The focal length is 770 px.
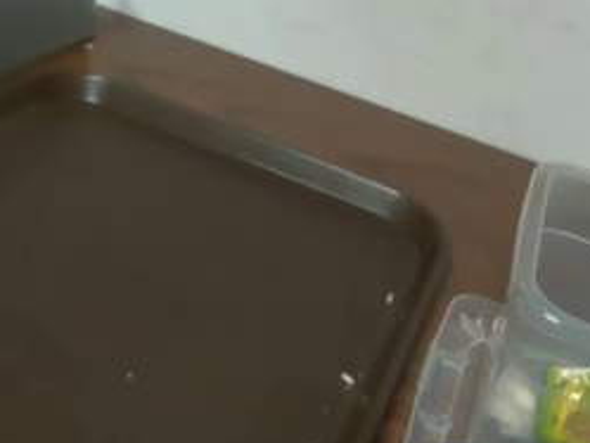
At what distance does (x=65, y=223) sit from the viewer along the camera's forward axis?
0.408 m

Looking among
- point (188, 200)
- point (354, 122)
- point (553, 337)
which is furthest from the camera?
point (354, 122)

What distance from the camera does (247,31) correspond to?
648 mm

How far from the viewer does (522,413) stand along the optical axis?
315 millimetres

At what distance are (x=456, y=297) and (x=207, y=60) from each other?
1.034 feet

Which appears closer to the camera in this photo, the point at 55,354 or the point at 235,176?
the point at 55,354

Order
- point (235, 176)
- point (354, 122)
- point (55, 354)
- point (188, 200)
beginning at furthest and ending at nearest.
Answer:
point (354, 122), point (235, 176), point (188, 200), point (55, 354)

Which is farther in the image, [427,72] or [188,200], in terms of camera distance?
[427,72]

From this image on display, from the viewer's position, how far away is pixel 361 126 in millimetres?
592

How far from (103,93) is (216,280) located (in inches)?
7.81

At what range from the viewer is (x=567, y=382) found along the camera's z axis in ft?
1.032

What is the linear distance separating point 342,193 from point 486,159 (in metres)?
0.157

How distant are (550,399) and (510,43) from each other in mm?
337

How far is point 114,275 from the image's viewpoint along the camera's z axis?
0.383 metres

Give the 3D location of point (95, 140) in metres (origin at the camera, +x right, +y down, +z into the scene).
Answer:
(-0.125, -0.052, 0.484)

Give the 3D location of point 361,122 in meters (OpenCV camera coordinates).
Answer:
(0.052, -0.079, 0.600)

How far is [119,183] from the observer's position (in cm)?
44.9

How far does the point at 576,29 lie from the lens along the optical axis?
0.552 m

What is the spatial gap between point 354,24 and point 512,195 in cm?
18.7

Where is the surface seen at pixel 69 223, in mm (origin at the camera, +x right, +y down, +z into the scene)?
(-119, 1, 410)

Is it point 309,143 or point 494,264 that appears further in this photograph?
point 309,143

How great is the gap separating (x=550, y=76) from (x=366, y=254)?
0.237 m

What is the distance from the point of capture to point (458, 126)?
2.025 ft
